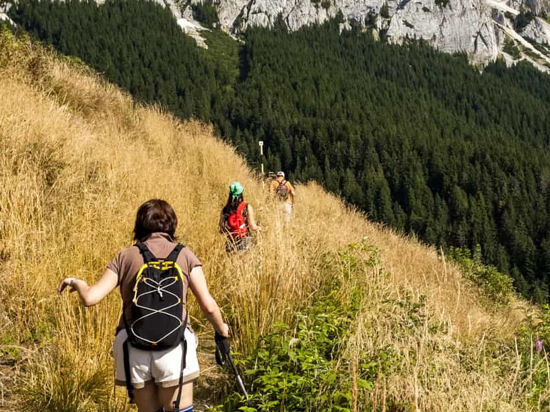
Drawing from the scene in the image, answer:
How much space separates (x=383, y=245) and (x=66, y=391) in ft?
19.6

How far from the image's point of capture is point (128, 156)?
8767 millimetres

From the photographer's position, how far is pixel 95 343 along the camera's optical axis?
182 inches

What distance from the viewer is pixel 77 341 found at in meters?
4.71

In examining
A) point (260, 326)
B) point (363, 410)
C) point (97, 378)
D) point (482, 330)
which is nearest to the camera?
point (363, 410)

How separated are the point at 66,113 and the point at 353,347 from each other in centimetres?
589

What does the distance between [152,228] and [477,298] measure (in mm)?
7193

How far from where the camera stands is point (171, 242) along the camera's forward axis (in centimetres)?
402

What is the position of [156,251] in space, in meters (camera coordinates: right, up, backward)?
(-0.64, -0.25, -3.88)

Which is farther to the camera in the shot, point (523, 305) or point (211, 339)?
point (523, 305)

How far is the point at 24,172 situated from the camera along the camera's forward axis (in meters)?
6.15

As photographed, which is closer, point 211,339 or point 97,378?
point 97,378

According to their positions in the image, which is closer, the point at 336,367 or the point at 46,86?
the point at 336,367

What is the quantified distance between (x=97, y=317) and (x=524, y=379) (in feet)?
10.7

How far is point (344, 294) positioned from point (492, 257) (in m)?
71.1

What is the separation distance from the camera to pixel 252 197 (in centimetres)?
916

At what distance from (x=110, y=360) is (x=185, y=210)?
11.3 ft

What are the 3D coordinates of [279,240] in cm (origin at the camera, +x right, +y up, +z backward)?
(10, -33, -595)

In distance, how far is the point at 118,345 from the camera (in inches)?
148

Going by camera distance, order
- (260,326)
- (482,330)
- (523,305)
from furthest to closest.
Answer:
(523,305) > (482,330) > (260,326)

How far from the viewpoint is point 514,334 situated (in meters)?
6.94

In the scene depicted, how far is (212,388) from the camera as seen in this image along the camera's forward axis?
5103 millimetres

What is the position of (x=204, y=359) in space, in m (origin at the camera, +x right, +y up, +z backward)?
(-0.51, -1.30, -5.56)
